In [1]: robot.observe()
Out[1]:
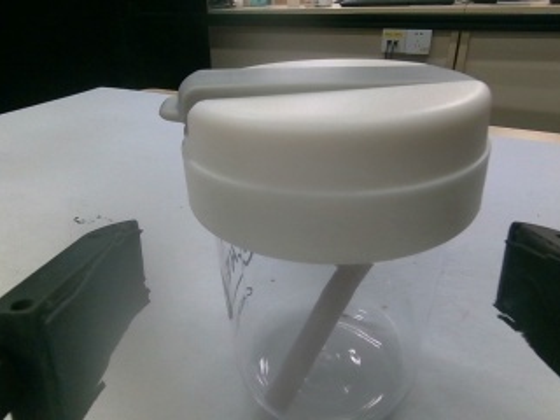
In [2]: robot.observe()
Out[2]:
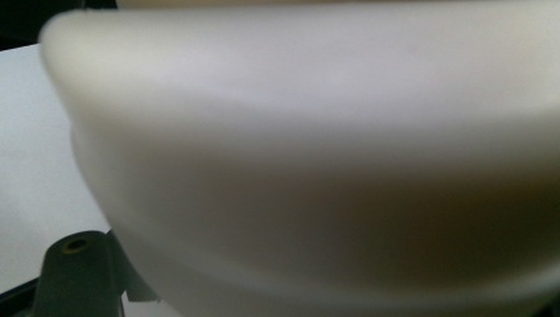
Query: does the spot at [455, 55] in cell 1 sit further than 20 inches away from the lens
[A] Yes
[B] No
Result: [A] Yes
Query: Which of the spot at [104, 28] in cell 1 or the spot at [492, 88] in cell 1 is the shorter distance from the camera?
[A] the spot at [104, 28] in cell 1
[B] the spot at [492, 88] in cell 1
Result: [A] the spot at [104, 28] in cell 1
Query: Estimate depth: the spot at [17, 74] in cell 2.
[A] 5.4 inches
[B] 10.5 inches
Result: [B] 10.5 inches
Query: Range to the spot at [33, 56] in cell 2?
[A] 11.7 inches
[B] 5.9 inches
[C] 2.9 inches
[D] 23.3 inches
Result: [A] 11.7 inches
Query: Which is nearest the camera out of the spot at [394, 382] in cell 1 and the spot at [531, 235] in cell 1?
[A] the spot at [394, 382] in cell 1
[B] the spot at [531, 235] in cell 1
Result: [B] the spot at [531, 235] in cell 1
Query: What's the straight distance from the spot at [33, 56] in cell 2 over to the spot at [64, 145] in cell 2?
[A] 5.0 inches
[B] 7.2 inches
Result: [B] 7.2 inches
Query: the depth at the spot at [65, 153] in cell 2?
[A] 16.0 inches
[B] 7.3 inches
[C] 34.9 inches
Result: [B] 7.3 inches
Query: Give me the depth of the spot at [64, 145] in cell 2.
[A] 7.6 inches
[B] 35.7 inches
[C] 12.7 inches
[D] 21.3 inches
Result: [A] 7.6 inches
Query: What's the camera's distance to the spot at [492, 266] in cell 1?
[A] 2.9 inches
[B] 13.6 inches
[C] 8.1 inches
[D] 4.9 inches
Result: [C] 8.1 inches
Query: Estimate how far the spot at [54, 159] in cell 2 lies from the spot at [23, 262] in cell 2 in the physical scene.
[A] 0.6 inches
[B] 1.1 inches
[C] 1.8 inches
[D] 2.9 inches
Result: [D] 2.9 inches
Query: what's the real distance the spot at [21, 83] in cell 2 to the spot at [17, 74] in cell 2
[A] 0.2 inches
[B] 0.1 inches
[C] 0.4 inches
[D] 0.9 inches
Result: [D] 0.9 inches
